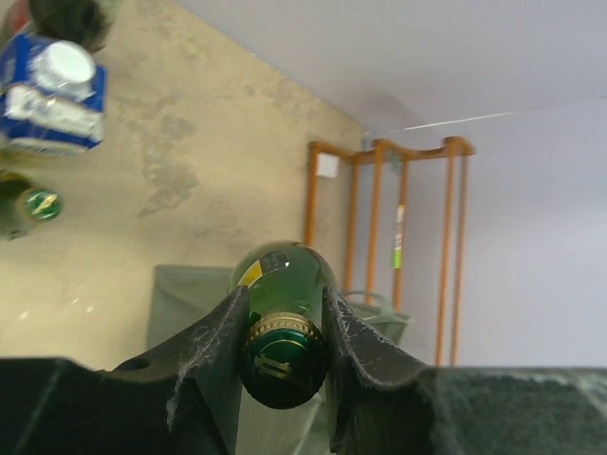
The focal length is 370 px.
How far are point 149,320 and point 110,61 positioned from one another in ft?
1.22

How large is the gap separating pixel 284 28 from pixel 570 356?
0.80 meters

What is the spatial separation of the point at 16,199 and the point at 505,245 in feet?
2.74

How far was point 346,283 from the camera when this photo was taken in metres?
0.93

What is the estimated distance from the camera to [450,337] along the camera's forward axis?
748mm

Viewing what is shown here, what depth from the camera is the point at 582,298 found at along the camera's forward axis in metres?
0.69

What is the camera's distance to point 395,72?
2.370 feet

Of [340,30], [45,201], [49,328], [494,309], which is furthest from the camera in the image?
[494,309]

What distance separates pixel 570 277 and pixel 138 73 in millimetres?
841

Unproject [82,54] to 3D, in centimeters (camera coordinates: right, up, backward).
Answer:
(-16.0, 12.4, -25.7)

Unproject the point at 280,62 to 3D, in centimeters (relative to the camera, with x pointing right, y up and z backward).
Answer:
(-5.5, 33.0, -71.7)

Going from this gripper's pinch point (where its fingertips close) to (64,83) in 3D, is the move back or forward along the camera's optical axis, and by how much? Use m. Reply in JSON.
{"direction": "forward", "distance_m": 0.104}

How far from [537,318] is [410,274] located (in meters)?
0.26

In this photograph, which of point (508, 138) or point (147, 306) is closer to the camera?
point (147, 306)

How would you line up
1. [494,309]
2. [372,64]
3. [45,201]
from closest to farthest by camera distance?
[45,201] < [372,64] < [494,309]

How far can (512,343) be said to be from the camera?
0.76 meters

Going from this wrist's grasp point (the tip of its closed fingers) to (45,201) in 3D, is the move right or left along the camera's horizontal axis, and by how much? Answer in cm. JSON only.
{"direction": "left", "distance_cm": 19.7}

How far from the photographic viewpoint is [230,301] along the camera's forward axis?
120 mm

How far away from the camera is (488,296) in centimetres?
80.3

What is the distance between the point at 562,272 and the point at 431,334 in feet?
0.94

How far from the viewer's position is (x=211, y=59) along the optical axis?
0.62 metres

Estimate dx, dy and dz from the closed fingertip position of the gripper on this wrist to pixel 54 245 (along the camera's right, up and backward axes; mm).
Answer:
(-306, 7, -304)

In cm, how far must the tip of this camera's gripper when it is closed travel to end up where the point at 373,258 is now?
61.5

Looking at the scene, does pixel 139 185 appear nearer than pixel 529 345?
Yes

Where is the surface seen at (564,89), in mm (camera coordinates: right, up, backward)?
(505, 278, -718)

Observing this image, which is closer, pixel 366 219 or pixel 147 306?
pixel 147 306

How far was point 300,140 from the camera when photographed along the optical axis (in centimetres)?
80.3
